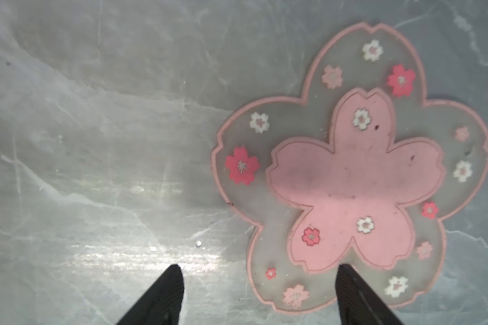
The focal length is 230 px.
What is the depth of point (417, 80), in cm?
12.0
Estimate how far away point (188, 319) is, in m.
0.13
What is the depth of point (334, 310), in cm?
14.1
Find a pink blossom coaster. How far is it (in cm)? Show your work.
Position in the image: (347, 168)
Endpoints: (247, 265), (459, 103)
Span in pixels = sqrt((459 - 247)**2 + (265 - 103)**2) = 267 px
True span ~ 14.4 cm
Depth = focal length * true span / span in pixels = 230 * 14.4 / 267 = 12.4 cm
